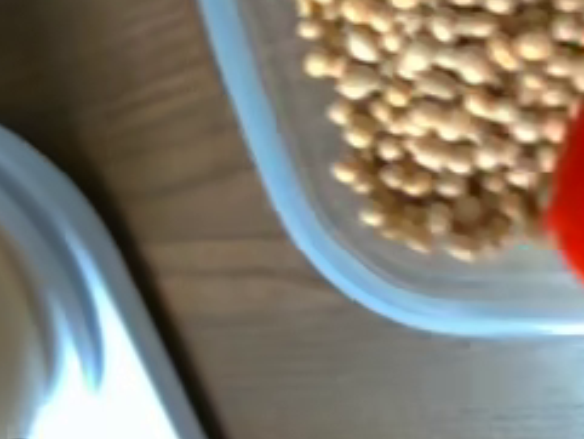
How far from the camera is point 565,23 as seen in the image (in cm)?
14.4

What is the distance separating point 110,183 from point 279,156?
0.155 m

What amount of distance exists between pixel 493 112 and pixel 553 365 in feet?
0.368

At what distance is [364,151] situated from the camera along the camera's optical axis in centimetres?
16.9

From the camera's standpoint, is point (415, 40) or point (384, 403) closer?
point (415, 40)

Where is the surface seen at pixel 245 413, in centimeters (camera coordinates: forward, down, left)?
(32.3, 7.8, 1.7)

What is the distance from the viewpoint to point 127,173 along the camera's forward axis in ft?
0.996

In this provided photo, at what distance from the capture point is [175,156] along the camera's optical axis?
11.30 inches

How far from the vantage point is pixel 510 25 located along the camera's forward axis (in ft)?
0.492

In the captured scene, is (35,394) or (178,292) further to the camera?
(178,292)

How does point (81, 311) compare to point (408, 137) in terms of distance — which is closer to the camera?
point (408, 137)

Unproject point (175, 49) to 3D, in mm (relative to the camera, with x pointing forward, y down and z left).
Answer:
(268, -56, 37)

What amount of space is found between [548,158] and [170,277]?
19.1 cm

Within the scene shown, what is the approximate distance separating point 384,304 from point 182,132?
135 mm

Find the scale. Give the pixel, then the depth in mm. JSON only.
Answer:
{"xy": [117, 389], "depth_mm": 320}

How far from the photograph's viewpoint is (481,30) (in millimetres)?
151

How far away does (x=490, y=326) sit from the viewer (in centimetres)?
15.3

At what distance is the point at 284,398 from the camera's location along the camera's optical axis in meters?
0.308
